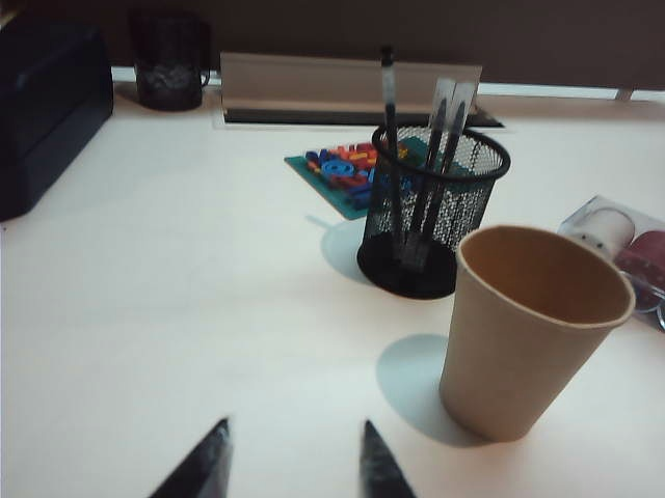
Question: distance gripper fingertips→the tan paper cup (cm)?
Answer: 19.9 cm

